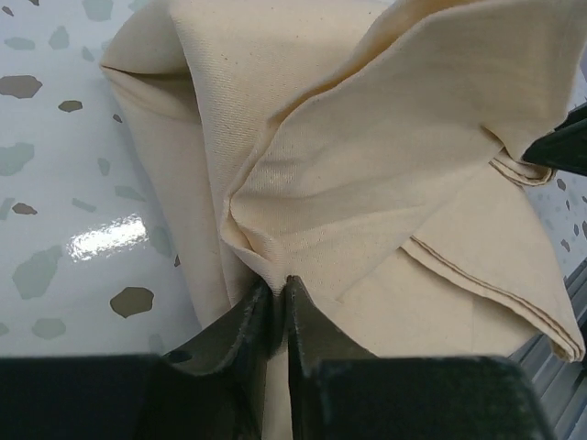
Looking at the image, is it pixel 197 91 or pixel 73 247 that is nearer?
pixel 197 91

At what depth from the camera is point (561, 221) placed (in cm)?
41.5

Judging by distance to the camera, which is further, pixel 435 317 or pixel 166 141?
pixel 435 317

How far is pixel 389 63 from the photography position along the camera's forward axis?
0.119 m

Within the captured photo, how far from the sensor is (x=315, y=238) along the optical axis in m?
0.159

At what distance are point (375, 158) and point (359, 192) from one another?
0.017 meters

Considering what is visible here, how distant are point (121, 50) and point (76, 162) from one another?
0.057 m

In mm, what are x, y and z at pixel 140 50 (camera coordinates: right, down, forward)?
(-71, -77, 157)

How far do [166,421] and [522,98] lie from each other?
20.5cm

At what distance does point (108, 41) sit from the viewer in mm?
191

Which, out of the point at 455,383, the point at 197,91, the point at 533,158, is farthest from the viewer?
the point at 533,158

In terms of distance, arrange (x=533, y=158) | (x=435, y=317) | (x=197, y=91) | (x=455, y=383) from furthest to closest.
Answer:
(x=533, y=158), (x=435, y=317), (x=197, y=91), (x=455, y=383)

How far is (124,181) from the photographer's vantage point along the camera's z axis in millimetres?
180

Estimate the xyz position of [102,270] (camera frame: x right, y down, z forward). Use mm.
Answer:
(-93, 23, 167)

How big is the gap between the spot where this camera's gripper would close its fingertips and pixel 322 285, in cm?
2.3

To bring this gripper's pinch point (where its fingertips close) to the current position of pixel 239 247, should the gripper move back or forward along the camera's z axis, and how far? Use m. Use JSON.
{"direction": "back", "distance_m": 0.022}

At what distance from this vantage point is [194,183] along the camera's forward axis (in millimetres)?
167

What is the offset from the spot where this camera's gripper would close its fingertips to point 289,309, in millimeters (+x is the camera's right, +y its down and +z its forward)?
(5, 2, -38)

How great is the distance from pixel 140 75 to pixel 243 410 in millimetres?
160

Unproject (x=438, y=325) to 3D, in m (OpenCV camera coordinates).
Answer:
(0.082, 0.060, 0.208)

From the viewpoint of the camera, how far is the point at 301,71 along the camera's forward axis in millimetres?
145

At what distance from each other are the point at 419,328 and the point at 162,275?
5.60 inches

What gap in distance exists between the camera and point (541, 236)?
26.4 centimetres

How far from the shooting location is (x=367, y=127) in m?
0.147

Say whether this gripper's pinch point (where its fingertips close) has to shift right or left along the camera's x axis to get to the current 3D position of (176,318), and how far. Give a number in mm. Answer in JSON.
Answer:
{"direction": "left", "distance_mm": 54}

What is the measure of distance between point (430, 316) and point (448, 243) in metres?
0.047

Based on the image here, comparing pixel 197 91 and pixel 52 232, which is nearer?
pixel 197 91
